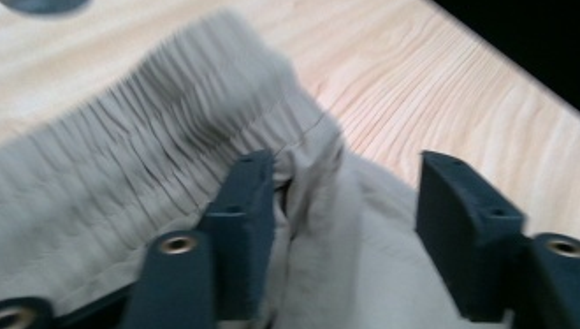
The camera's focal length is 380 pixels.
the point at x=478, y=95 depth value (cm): 28.4
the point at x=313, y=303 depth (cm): 16.8
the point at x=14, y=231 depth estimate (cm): 15.3
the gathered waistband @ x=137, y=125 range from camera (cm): 18.9
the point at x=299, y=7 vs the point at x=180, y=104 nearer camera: point at x=180, y=104
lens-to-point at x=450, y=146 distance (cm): 24.9
